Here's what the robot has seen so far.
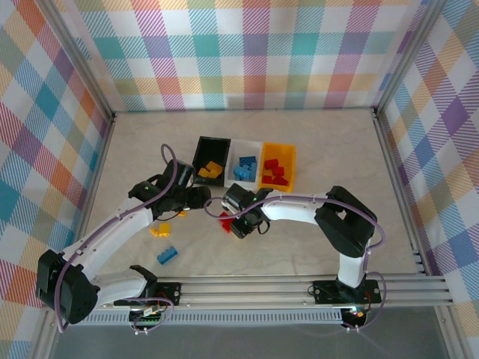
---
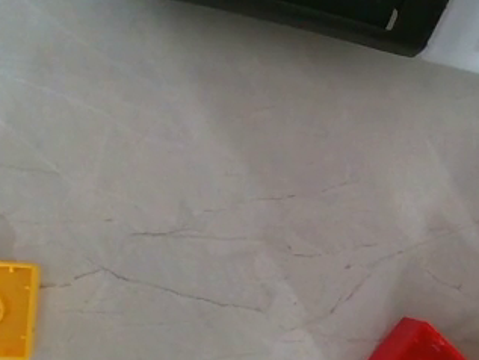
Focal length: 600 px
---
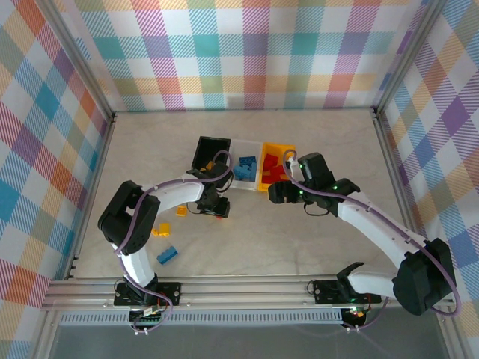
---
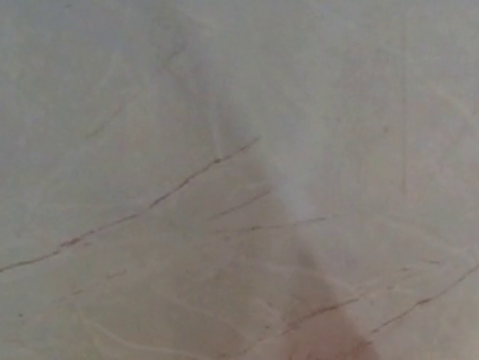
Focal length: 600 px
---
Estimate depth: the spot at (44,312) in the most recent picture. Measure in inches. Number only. 3.3
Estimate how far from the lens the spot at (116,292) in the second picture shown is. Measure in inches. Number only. 8.4
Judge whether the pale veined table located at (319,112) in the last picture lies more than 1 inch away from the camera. Yes.
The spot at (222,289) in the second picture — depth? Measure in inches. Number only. 8.7
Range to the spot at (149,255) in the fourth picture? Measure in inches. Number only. 3.2
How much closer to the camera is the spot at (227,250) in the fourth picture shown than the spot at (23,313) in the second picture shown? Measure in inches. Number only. 4.5
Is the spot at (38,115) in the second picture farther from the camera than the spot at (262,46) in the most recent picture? Yes.
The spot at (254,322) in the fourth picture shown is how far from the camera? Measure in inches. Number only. 3.3
